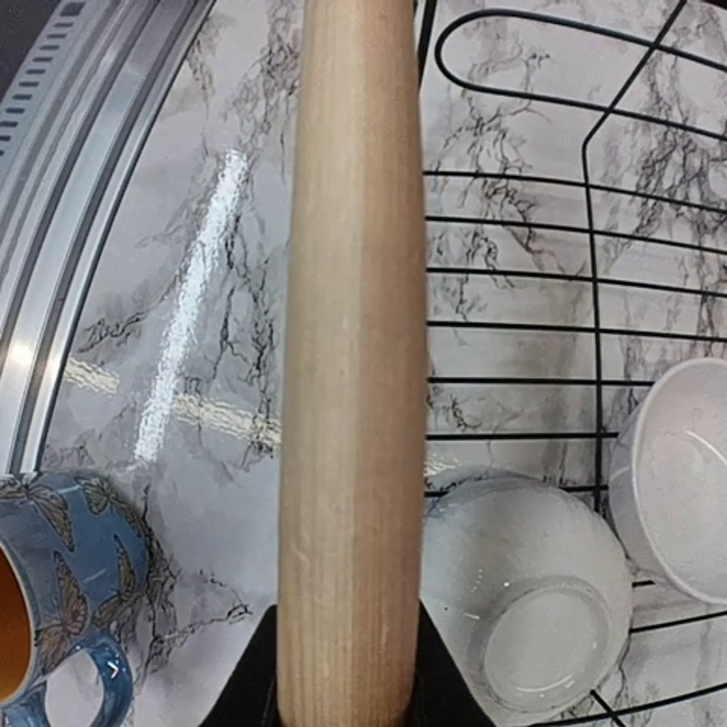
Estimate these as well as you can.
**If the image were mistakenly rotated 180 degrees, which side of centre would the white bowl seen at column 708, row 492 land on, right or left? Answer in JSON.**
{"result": "left"}

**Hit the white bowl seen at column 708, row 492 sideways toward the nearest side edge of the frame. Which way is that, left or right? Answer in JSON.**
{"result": "right"}

